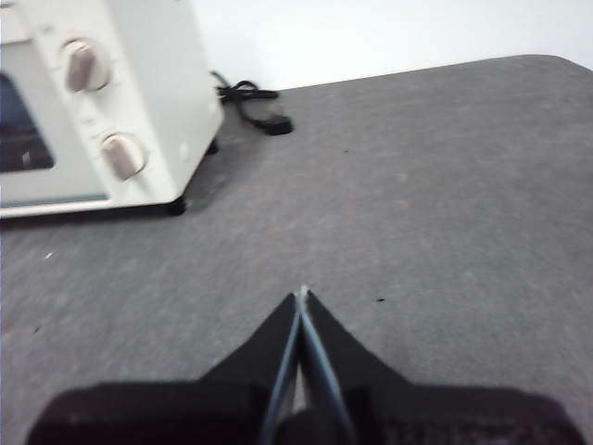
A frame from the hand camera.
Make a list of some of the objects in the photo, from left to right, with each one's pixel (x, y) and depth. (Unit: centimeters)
- white toaster oven: [105, 104]; 33.0 cm
- black power cord: [276, 124]; 55.9 cm

